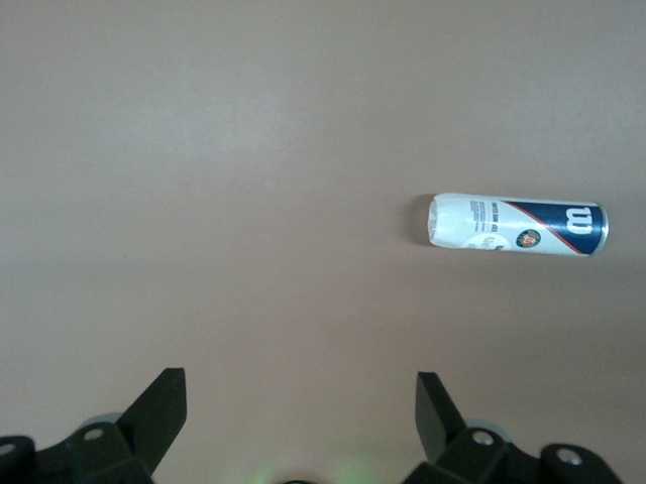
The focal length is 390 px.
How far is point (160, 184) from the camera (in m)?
0.595
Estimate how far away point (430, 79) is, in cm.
53.5
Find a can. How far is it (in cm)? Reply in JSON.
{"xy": [561, 227], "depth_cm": 49.1}
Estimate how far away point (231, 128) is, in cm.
57.0
